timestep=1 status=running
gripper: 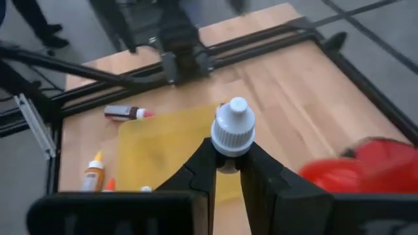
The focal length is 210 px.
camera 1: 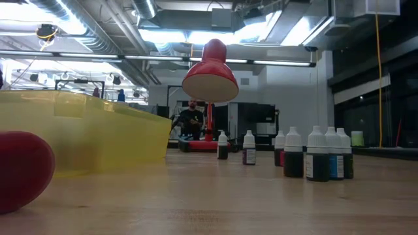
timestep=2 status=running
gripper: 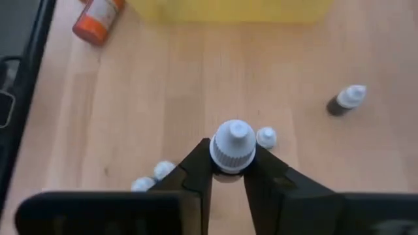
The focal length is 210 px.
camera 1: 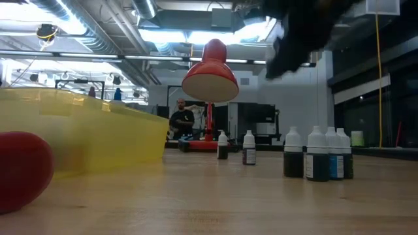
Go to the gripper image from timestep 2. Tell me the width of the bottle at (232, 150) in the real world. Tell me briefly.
19 mm
